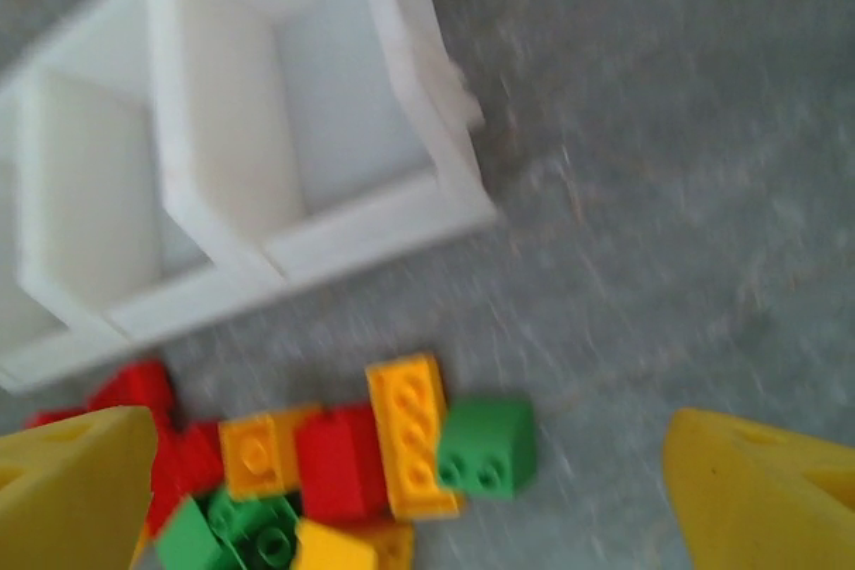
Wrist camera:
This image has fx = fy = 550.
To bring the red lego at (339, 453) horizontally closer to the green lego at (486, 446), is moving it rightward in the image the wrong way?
no
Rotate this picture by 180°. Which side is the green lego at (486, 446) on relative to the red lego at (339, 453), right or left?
left
